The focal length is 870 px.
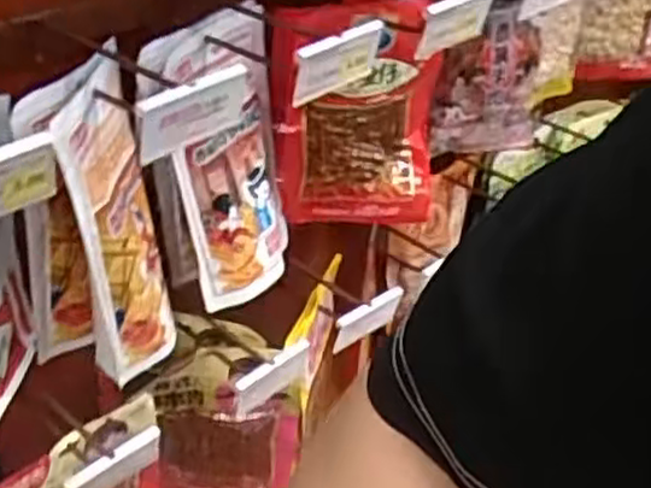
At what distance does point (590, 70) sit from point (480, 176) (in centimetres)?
33.7

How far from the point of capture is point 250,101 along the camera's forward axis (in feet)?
2.633

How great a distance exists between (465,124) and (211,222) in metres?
0.432

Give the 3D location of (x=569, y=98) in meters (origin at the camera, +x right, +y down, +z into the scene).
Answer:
(0.363, -0.217, 1.300)

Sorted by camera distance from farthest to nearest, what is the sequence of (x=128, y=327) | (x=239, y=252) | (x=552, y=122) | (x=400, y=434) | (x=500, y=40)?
(x=552, y=122) → (x=500, y=40) → (x=239, y=252) → (x=128, y=327) → (x=400, y=434)

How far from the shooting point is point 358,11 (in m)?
0.776

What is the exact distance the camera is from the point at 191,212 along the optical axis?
765 mm

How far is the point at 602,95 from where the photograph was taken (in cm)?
131.5

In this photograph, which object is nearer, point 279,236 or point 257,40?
point 257,40

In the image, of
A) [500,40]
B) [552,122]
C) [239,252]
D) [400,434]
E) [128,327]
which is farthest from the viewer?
[552,122]

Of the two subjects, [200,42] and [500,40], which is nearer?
[200,42]

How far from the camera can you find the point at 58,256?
2.239 feet

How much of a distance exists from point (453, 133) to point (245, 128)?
0.374m

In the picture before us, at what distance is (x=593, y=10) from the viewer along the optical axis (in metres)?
1.253

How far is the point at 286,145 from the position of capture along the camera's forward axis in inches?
32.88

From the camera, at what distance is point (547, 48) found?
114.1 centimetres

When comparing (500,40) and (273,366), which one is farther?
(500,40)

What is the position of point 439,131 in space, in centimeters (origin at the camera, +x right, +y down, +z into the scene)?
(14.0, -13.7, 107.0)

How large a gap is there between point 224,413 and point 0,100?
39.1cm

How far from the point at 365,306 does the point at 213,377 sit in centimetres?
16.3

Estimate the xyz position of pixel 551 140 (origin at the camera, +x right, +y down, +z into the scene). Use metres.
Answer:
(0.327, -0.150, 1.261)

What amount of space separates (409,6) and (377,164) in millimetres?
154

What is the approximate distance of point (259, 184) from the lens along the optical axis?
2.659 ft
